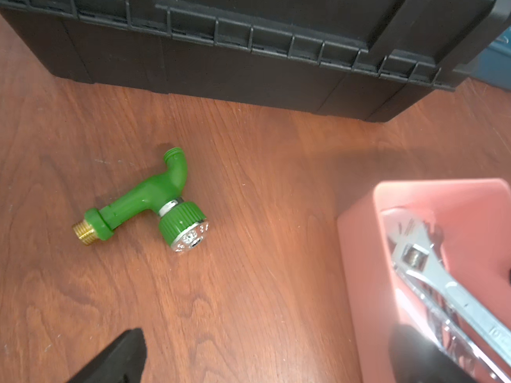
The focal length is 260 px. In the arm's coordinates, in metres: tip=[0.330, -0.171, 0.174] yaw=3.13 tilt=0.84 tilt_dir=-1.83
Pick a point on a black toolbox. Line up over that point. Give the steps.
Black toolbox: pixel (225, 18)
Spot straight below the gripper: (225, 300)
Gap right in the picture ≈ -0.023 m
Gap up in the picture ≈ 0.186 m
Picture right, in the arm's axes = (cos(yaw), sin(yaw)) = (cos(3.13), sin(3.13)) = (-1.000, 0.012)
Picture up, in the arm's axes = (-sin(yaw), cos(yaw)) = (-0.012, -1.000)
Move = gap right × picture right + gap up × picture up = -0.023 × (-1.000, 0.012) + 0.186 × (-0.012, -1.000) = (0.021, -0.186) m
New position = tip + move = (0.330, -0.171) + (0.021, -0.186) = (0.351, -0.357) m
Length of the move = √(0.021² + (-0.186)²) = 0.187 m
Lined up already (within 0.02 m)? 0.187 ≥ 0.02, so no
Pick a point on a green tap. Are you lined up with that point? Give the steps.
Green tap: pixel (144, 199)
Spot straight below the gripper: (225, 300)
Gap right in the picture ≈ -0.078 m
Gap up in the picture ≈ 0.078 m
Picture right, in the arm's axes = (cos(yaw), sin(yaw)) = (cos(3.13), sin(3.13)) = (-1.000, 0.012)
Picture up, in the arm's axes = (-sin(yaw), cos(yaw)) = (-0.012, -1.000)
Move = gap right × picture right + gap up × picture up = -0.078 × (-1.000, 0.012) + 0.078 × (-0.012, -1.000) = (0.077, -0.079) m
New position = tip + move = (0.330, -0.171) + (0.077, -0.079) = (0.407, -0.250) m
Length of the move = √(0.077² + (-0.079)²) = 0.110 m
Lined up (within 0.02 m)? 0.110 ≥ 0.02, so no
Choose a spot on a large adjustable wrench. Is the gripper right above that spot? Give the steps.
Large adjustable wrench: pixel (469, 302)
Spot straight below the gripper: (225, 300)
Gap right in the picture ≈ 0.215 m
Gap up in the picture ≈ -0.002 m
Picture right, in the arm's axes = (cos(yaw), sin(yaw)) = (cos(3.13), sin(3.13)) = (-1.000, 0.012)
Picture up, in the arm's axes = (-sin(yaw), cos(yaw)) = (-0.012, -1.000)
Move = gap right × picture right + gap up × picture up = 0.215 × (-1.000, 0.012) + (-0.002) × (-0.012, -1.000) = (-0.215, 0.005) m
New position = tip + move = (0.330, -0.171) + (-0.215, 0.005) = (0.115, -0.166) m
Length of the move = √((-0.215)² + 0.005²) = 0.215 m
Lined up (within 0.02 m)? 0.215 ≥ 0.02, so no
